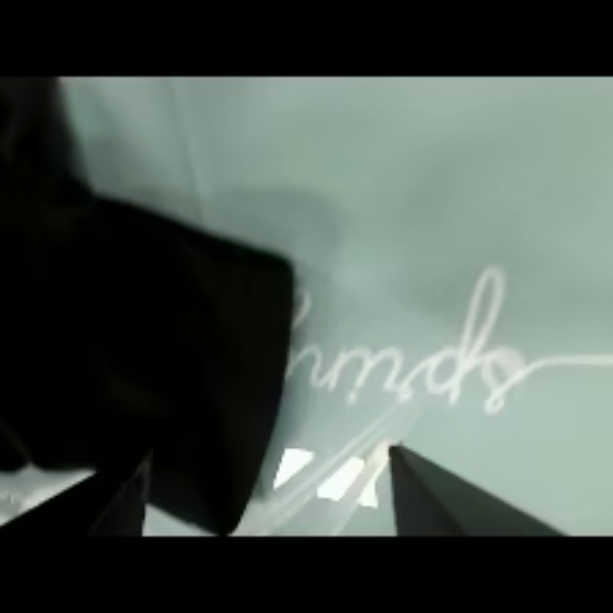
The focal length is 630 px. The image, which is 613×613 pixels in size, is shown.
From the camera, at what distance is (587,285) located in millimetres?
164

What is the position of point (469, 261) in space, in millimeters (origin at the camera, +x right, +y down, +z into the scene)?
(58, -23, 180)

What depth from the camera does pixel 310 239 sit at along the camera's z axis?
8.23 inches

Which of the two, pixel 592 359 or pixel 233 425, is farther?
pixel 233 425

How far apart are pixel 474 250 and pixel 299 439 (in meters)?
0.104

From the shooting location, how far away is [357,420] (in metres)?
0.225

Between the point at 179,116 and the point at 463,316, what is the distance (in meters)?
0.123

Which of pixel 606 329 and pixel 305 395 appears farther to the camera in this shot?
pixel 305 395

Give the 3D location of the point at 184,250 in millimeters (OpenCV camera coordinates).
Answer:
(-31, -34, 239)

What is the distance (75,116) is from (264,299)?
11.5 cm

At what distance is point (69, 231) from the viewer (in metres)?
0.264

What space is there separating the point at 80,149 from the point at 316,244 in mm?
120

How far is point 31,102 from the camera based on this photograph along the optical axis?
0.261 metres

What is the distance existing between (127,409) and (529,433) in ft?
0.526

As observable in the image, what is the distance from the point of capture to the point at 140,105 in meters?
0.236

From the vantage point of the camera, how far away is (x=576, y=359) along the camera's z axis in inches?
6.78

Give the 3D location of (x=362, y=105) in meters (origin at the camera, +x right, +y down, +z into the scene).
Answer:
(0.028, -0.069, 0.183)

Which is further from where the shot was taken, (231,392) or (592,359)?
(231,392)

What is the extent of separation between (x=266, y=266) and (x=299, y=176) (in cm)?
3.6

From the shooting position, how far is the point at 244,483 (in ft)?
0.849

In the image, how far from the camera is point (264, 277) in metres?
0.225
